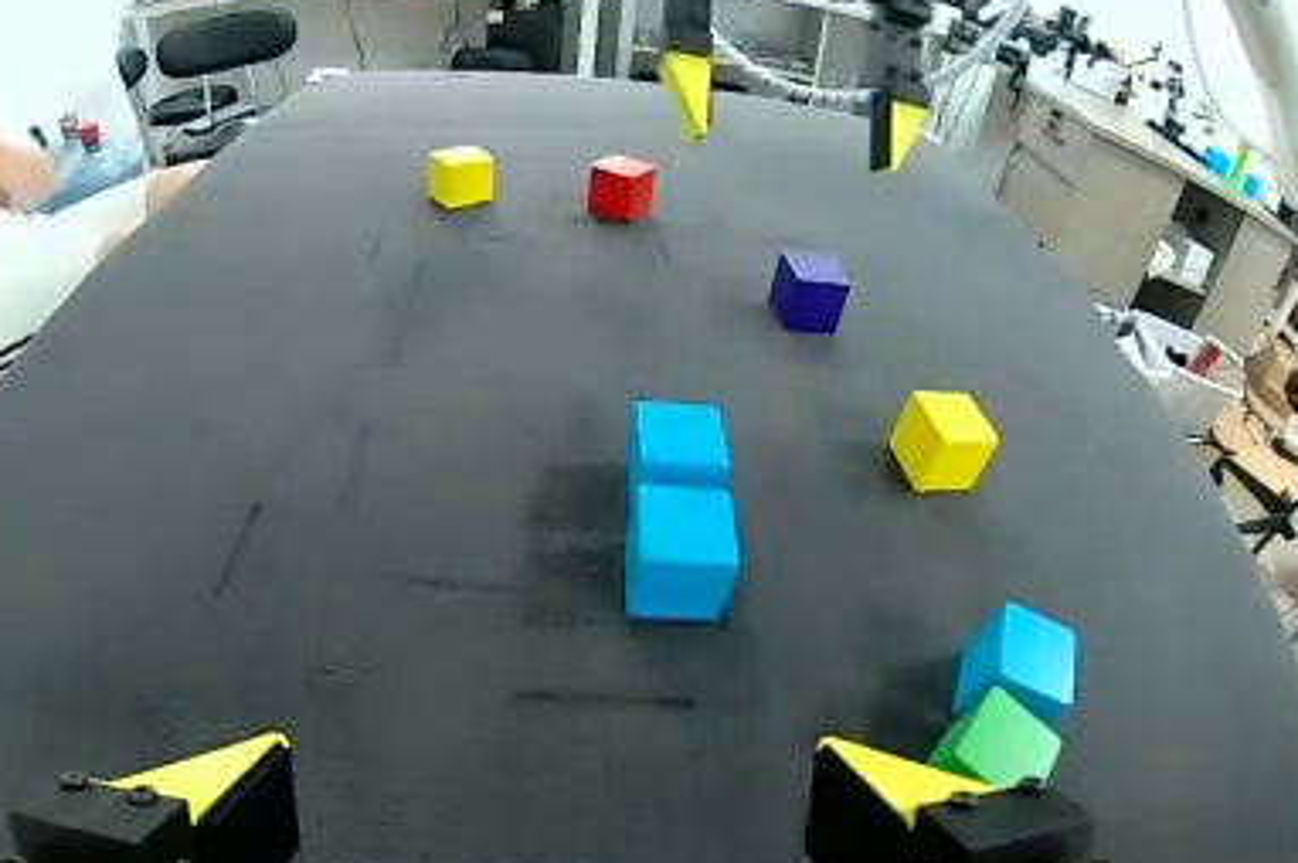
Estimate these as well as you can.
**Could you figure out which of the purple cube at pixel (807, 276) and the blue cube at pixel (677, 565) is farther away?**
The purple cube

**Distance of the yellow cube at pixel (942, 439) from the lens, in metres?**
0.247 m

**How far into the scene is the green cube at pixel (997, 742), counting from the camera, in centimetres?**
16.1 cm

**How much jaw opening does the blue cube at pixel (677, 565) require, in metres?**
0.033 m

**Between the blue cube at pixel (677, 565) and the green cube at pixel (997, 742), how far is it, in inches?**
4.2 in

